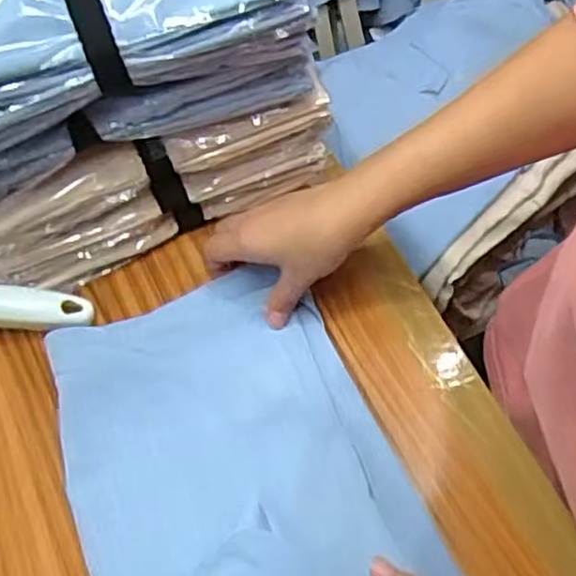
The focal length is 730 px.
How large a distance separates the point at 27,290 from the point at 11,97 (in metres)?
0.165

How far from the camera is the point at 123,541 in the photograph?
45.7cm

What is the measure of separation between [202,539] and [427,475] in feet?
0.485

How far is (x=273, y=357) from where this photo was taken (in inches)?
20.42

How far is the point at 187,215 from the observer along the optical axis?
1.857ft

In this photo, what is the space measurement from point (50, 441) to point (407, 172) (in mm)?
303

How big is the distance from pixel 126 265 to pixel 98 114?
134 millimetres

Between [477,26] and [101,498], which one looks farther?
[477,26]

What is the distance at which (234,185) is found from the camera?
0.556 meters

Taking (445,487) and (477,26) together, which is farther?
(477,26)

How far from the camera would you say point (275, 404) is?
1.625 ft

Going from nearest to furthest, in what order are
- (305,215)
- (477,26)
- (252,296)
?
(305,215)
(252,296)
(477,26)

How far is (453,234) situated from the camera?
0.789 metres

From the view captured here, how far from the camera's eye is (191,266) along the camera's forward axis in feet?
1.898

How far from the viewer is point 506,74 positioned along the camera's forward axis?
424mm

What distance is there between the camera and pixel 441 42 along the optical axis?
0.954 meters

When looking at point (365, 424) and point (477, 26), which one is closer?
point (365, 424)

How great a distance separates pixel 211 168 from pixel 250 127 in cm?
4.3

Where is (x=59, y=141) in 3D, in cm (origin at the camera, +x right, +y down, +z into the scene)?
(-14.1, -9.3, 46.8)

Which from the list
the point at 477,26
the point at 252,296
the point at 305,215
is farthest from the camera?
the point at 477,26

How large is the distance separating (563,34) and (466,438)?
26.5cm

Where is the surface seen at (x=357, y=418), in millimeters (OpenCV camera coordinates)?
(48, 87, 490)

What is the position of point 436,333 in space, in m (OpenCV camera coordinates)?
(0.109, 0.032, 0.521)
